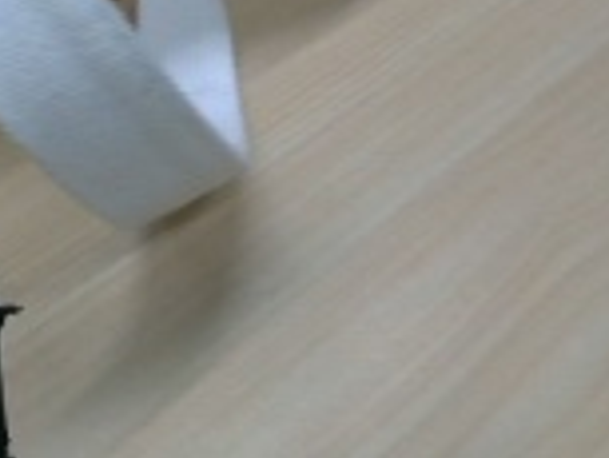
1. How much distance separates the camera from the point at (117, 340) (centimeters)?
16.3
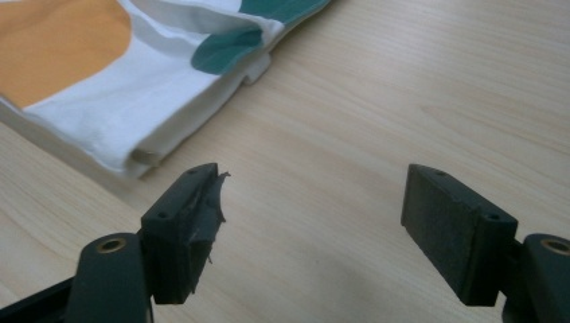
2. How much distance separates the camera from the point at (530, 104) (centimeters)?
18.7
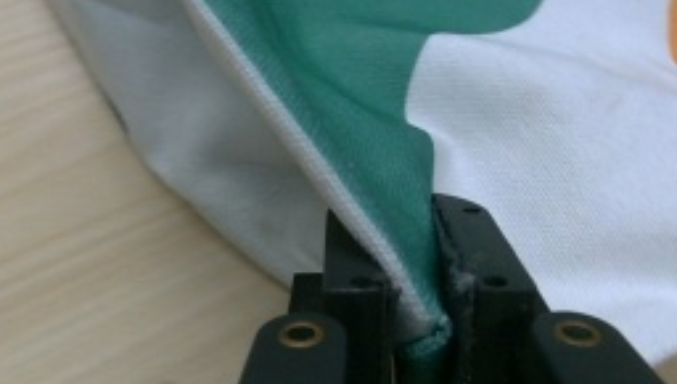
3. How much distance separates the camera from the point at (234, 287) (centimeters)?
13.4
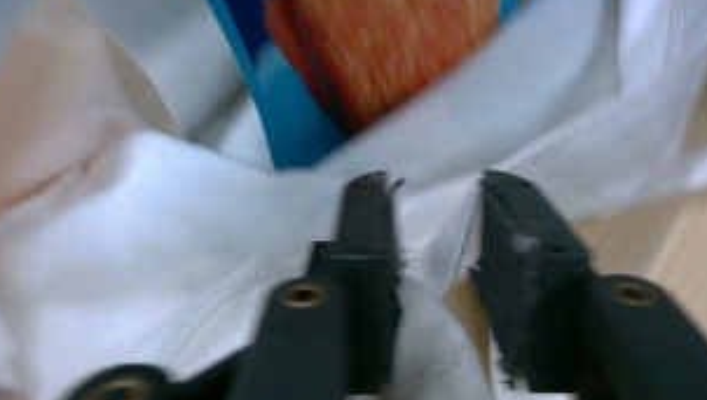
4. How much distance separates the camera from the point at (616, 323) (centimeters)?
6.1
